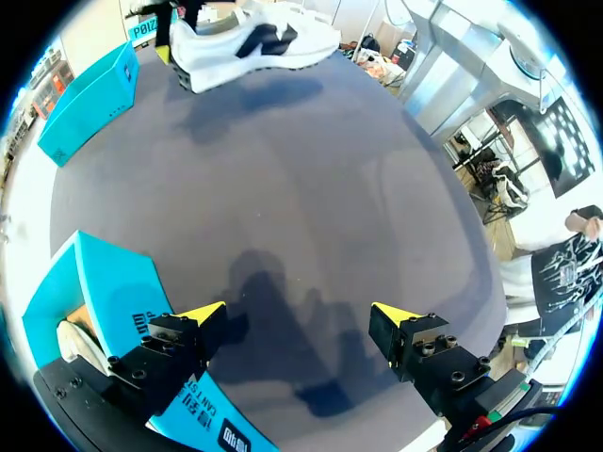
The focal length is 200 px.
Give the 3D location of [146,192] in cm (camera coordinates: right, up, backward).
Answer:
(-24.5, 6.1, -24.4)

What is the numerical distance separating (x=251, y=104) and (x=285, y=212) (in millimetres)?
236

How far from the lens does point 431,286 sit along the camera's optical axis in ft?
0.917

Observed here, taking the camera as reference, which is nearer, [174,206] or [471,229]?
[174,206]

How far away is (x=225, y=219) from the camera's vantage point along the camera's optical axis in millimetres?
256

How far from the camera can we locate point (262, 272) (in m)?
0.245

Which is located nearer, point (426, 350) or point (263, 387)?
point (426, 350)

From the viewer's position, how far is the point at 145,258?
0.677 ft

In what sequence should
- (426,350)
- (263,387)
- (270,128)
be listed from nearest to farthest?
(426,350) < (263,387) < (270,128)

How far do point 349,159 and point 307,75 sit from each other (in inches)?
10.75

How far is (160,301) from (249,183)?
8.02 inches

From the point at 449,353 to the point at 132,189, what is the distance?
1.328ft

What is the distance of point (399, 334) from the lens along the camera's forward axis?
0.072 m

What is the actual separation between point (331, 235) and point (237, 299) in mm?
151

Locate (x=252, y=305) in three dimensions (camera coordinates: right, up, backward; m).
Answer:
(-0.059, -0.094, -0.232)

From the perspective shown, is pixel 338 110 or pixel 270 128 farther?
pixel 338 110

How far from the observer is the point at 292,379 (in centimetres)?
21.1

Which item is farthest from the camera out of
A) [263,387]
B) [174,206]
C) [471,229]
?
[471,229]

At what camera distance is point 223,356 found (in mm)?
206

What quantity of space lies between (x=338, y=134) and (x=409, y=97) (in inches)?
23.82

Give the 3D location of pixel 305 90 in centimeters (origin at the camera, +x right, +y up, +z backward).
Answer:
(1.2, 30.5, -35.8)

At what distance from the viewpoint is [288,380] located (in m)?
0.209

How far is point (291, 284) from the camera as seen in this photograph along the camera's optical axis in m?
0.247
